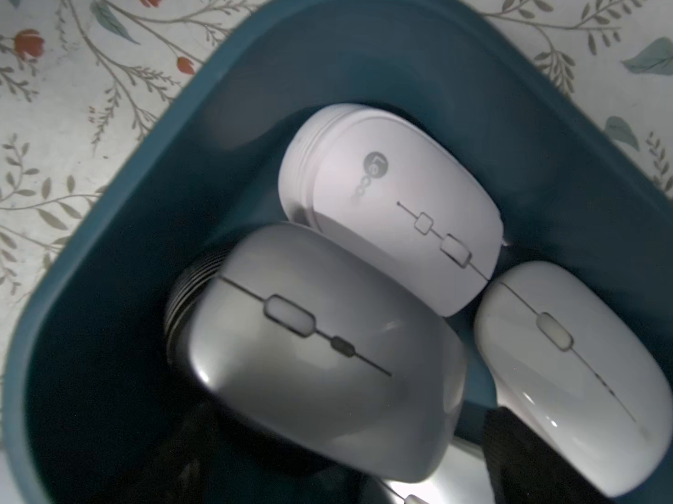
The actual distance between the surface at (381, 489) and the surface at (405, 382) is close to 6 cm.
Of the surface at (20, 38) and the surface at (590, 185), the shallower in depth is the surface at (590, 185).
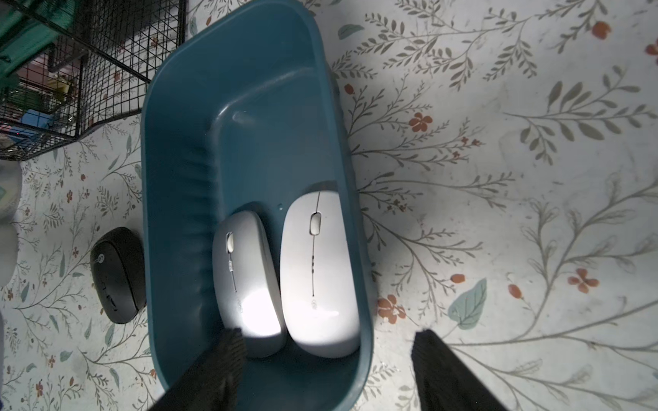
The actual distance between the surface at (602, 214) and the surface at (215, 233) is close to 27 cm.
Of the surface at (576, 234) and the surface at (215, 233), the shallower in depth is the surface at (576, 234).
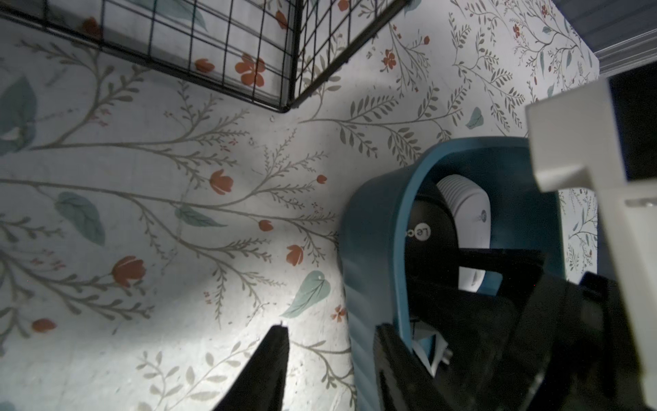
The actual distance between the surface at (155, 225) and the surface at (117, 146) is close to 4 cm.
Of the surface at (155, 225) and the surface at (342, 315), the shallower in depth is the surface at (155, 225).
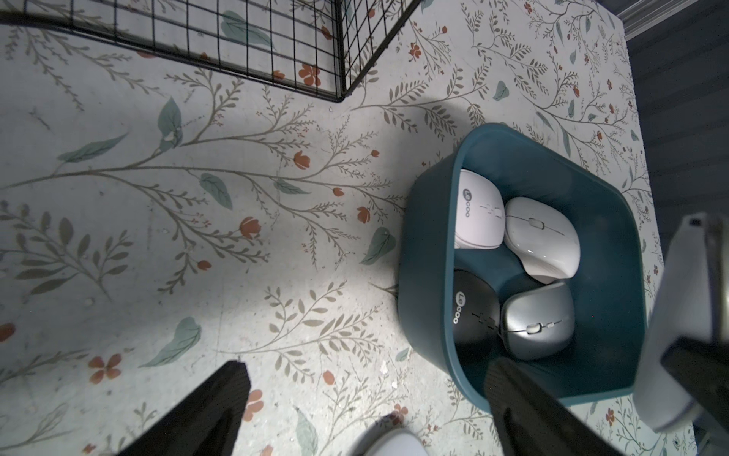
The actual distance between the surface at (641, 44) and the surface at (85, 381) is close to 87 cm.
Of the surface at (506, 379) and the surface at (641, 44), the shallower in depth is the surface at (506, 379).
